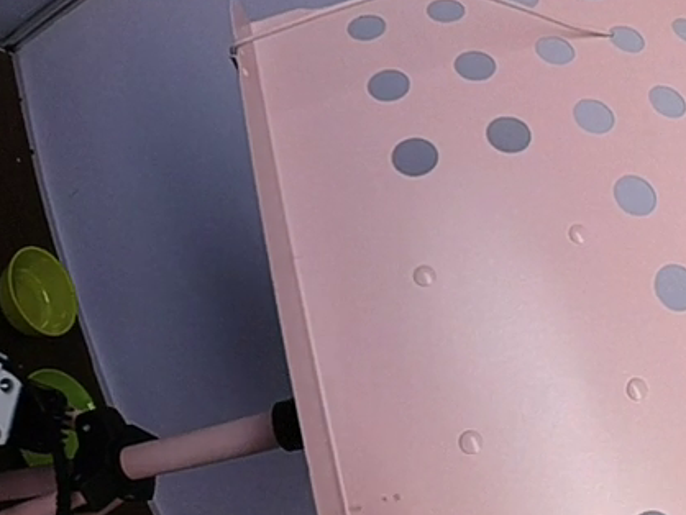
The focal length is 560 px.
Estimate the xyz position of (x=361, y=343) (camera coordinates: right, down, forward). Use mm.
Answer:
(7, 33, 211)

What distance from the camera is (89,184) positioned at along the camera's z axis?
0.747 meters

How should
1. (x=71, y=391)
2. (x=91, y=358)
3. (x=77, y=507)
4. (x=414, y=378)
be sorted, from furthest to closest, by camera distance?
1. (x=91, y=358)
2. (x=71, y=391)
3. (x=77, y=507)
4. (x=414, y=378)

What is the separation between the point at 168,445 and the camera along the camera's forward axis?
0.261m

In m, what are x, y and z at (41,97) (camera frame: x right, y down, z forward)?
(-0.475, -0.256, 0.769)

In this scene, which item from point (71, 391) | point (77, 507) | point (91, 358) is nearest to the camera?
point (77, 507)

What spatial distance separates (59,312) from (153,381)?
0.536 ft

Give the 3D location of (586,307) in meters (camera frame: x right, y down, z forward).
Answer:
(0.099, 0.020, 0.211)

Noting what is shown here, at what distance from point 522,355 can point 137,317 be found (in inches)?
24.80

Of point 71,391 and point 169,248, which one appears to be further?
point 169,248

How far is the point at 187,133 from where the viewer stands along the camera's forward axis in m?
0.720

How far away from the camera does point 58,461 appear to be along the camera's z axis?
0.756 feet

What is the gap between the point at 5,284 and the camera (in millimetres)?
551

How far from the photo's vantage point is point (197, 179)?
2.347 feet

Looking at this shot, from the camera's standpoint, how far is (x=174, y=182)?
722mm

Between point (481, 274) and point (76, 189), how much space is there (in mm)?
702

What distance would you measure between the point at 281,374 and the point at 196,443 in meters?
0.437

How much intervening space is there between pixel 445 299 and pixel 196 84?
613mm

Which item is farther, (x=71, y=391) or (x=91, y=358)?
(x=91, y=358)

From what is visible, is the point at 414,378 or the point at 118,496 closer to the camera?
the point at 414,378

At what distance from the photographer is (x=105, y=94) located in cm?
74.6

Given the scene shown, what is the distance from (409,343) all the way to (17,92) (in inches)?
31.67

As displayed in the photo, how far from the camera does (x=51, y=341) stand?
64.6 cm
